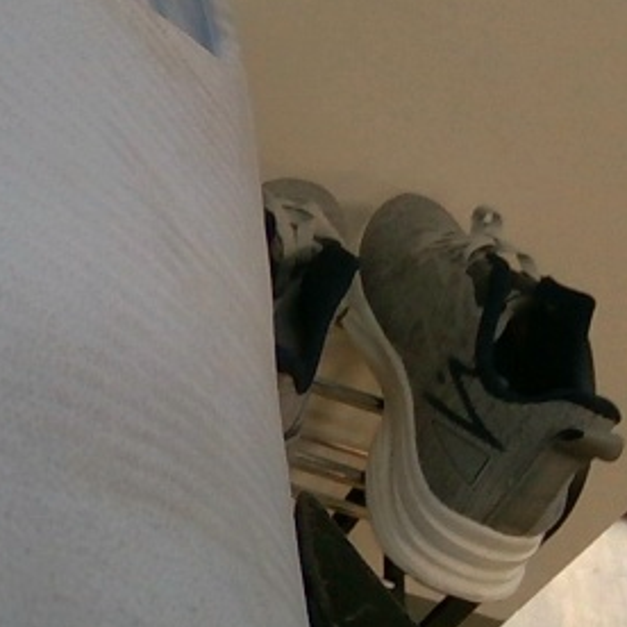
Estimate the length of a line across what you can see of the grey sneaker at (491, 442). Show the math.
True size ≈ 15.3 cm
Opposite edges: (465, 231), (510, 592)
Apparent size = √((510 − 465)² + (592 − 231)²) = 364 px
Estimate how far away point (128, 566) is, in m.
0.063
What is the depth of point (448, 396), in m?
0.335
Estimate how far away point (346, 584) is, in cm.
7.4
